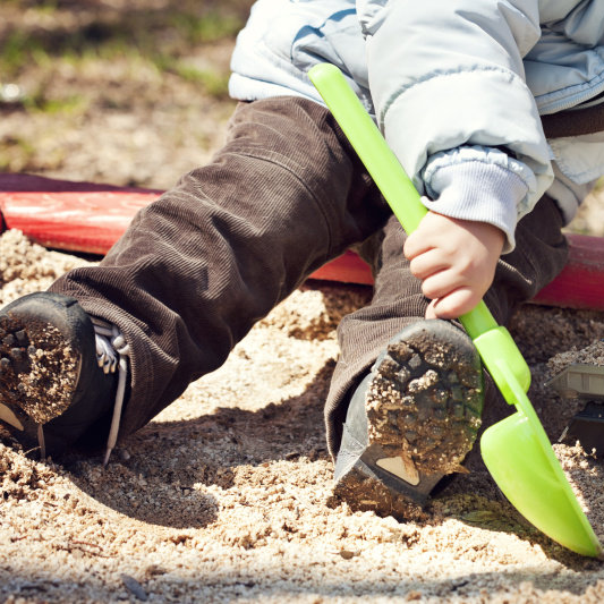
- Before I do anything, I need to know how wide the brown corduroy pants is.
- Around 26.3 cm
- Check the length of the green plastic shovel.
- Around 35.7 cm
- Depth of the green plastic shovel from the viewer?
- Around 96.1 cm
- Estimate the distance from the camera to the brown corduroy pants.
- Around 107.9 cm
